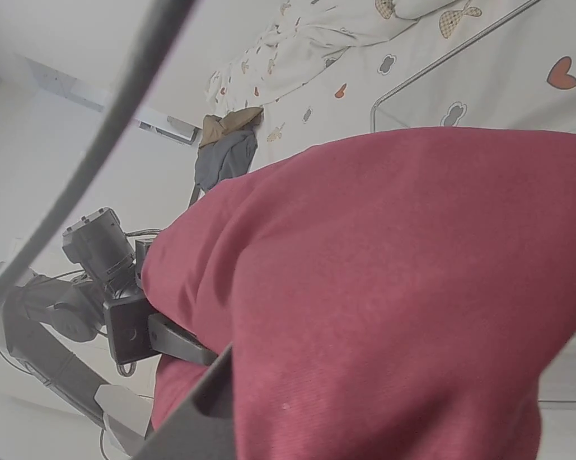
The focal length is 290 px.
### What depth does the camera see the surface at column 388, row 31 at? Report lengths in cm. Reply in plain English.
Depth: 43.6 centimeters.

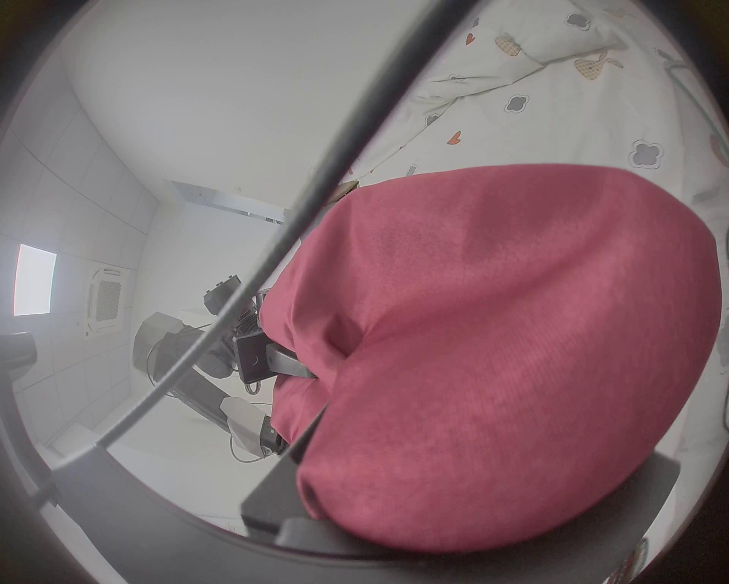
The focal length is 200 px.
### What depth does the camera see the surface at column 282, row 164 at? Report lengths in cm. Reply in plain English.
Depth: 136.7 centimeters.

